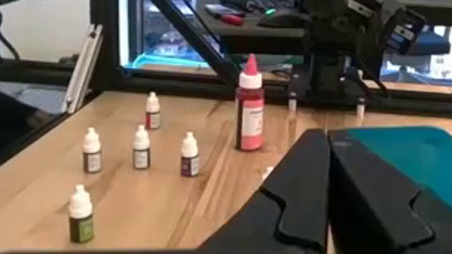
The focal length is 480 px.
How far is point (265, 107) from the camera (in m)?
0.76
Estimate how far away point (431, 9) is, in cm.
110.8
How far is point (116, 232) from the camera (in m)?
0.42
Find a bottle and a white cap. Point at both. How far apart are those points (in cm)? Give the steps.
Bottle: at (252, 79), depth: about 58.4 cm
White cap: at (189, 150), depth: about 52.1 cm
Difference in the image plane: about 9.8 cm
Depth difference = 58.4 - 52.1 = 6.3 cm
Distance = sqrt(difference in the image plane^2 + depth difference^2) = sqrt(9.8^2 + 6.3^2) = 11.7 cm
